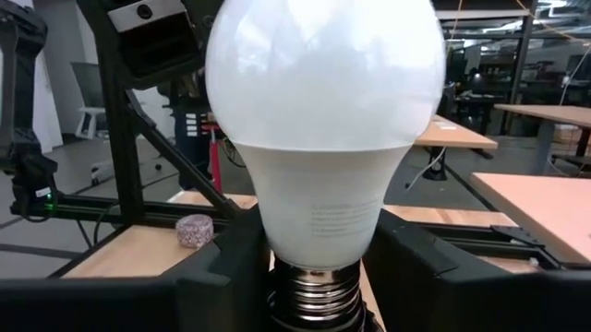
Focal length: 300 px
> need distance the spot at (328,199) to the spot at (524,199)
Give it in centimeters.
81.6
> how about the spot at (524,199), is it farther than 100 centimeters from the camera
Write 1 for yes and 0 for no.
0
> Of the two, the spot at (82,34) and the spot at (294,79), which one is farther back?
spot at (82,34)
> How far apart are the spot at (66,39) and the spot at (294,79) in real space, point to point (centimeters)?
493.7
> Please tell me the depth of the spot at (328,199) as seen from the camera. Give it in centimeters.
7.2
